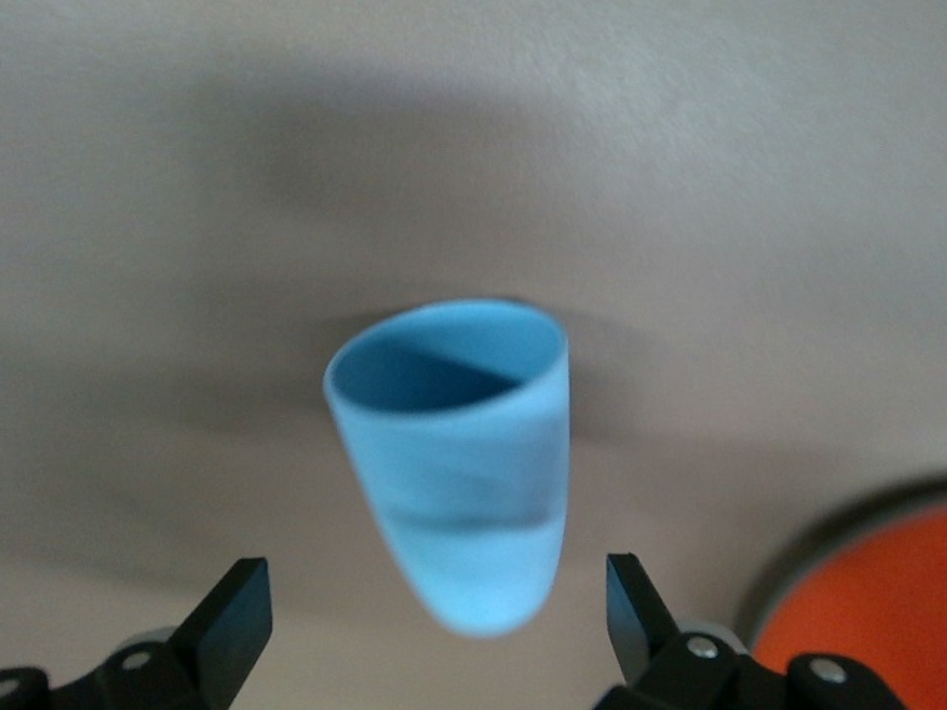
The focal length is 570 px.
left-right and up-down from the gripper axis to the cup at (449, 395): Right 0 cm, up 4 cm.
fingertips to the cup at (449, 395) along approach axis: 5 cm.
